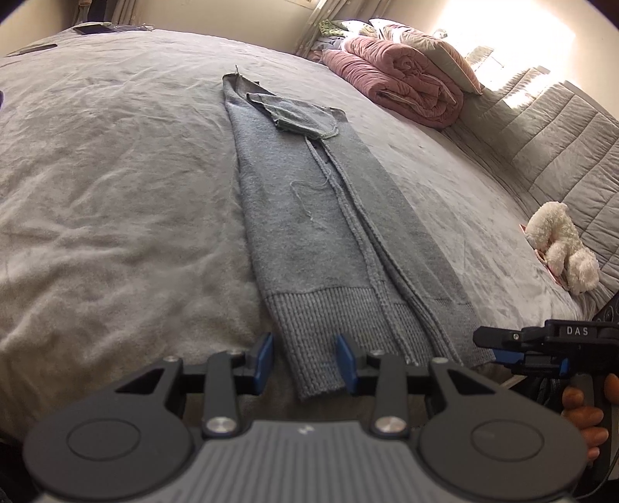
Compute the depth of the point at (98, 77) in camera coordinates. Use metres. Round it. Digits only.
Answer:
0.32
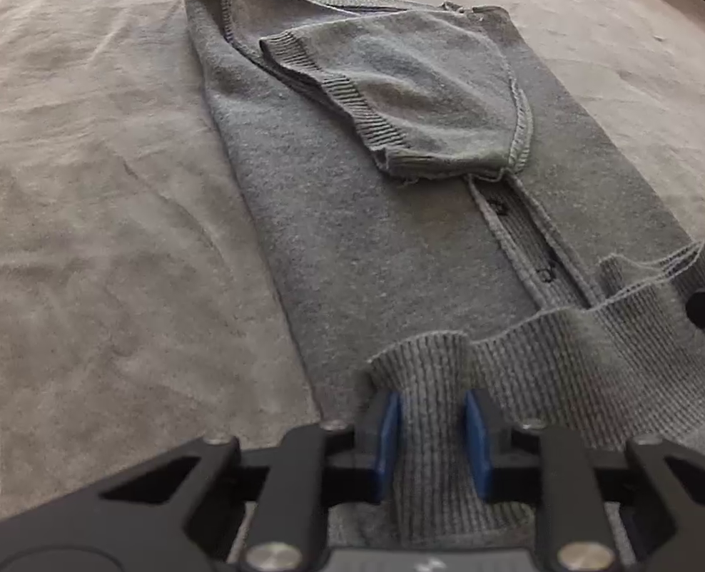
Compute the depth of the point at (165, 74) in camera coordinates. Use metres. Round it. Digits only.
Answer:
0.27
